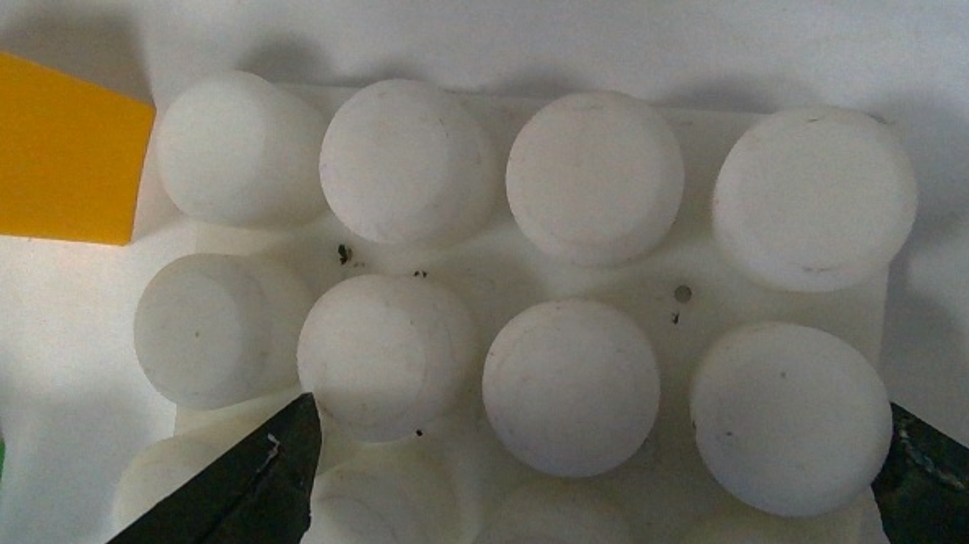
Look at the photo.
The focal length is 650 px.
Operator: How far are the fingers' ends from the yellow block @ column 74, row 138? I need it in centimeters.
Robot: 10.6
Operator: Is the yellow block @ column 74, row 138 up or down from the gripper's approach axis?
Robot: up
